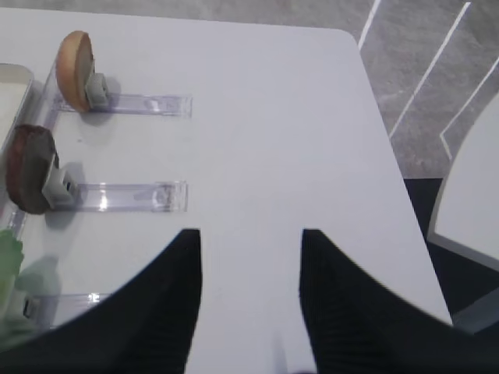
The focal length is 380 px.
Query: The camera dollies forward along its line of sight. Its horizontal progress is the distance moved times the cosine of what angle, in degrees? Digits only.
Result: 55
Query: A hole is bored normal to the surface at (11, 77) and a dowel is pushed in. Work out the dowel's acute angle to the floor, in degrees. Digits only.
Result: 20
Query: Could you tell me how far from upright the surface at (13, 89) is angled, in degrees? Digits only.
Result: 90
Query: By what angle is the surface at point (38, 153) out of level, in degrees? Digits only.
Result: 89
